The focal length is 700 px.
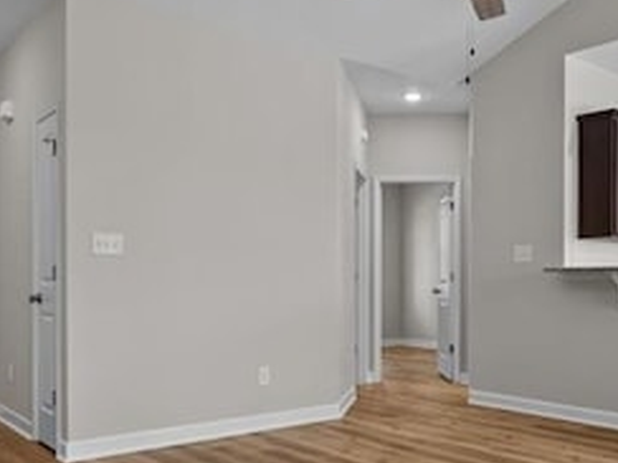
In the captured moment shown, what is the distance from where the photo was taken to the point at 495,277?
567 centimetres

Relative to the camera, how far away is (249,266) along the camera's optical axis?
4920 mm

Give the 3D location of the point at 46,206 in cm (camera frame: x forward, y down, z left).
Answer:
(482, -13, 160)

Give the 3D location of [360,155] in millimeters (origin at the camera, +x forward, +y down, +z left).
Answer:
(6869, -704, -551)

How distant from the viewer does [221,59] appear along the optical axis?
4.89 m

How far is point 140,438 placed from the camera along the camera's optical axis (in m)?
4.34

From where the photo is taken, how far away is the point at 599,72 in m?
5.41

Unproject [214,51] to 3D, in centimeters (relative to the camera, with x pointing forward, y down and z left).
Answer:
(487, -114, 56)

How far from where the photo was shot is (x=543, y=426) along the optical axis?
4.74 metres

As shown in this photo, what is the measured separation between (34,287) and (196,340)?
1136 millimetres

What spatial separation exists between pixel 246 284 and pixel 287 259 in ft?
1.22

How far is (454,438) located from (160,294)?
2078mm

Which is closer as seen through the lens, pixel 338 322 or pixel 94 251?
pixel 94 251

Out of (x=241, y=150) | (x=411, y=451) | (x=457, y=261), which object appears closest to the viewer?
(x=411, y=451)

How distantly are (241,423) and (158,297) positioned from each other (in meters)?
1.01

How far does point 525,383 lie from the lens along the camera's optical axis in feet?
17.4

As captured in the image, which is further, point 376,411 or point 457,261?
point 457,261

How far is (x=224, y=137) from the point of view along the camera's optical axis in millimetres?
4867

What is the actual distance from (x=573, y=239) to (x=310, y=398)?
231cm

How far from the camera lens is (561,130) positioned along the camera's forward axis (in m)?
5.22

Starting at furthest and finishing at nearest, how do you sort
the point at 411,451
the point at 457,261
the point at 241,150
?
the point at 457,261, the point at 241,150, the point at 411,451

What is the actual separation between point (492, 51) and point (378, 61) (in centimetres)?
96

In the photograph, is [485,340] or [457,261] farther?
[457,261]
